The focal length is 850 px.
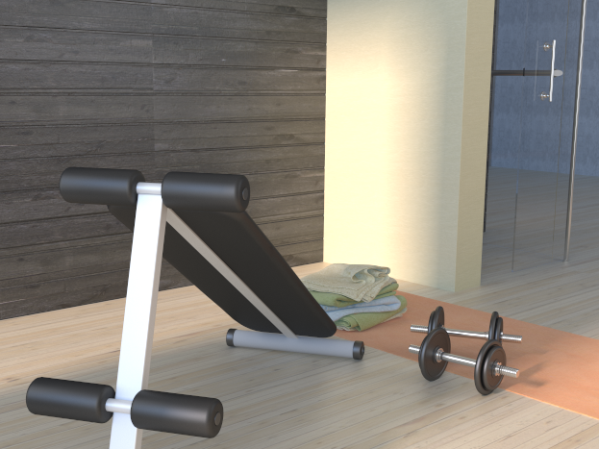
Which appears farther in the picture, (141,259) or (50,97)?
(50,97)

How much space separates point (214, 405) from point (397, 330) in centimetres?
165

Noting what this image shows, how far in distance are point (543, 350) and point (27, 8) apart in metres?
2.33

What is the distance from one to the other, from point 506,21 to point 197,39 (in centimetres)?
188

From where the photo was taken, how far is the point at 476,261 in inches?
158

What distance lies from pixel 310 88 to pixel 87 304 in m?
1.57

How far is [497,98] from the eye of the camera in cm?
487

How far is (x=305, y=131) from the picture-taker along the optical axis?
4.36 m

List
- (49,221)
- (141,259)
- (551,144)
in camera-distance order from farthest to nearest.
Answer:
(551,144)
(49,221)
(141,259)

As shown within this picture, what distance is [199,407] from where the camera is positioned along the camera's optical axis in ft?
5.72

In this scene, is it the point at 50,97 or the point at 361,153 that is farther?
the point at 361,153

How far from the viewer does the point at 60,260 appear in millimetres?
3538

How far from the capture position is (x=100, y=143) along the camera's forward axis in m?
3.59

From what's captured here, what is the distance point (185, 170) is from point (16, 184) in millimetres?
792

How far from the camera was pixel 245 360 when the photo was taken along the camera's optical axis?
9.64 ft

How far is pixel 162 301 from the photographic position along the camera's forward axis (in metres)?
3.71

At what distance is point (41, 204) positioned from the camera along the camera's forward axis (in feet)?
11.3

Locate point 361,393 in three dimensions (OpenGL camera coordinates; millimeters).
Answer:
(194, -524, -2625)

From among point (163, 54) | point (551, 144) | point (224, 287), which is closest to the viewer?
point (224, 287)

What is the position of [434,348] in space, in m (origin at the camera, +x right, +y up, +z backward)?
(0.43, -0.40, -2.72)

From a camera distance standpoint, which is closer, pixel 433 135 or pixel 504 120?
pixel 433 135

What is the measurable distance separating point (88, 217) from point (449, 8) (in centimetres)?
182

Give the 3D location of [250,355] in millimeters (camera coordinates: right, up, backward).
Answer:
(-172, -459, -2989)
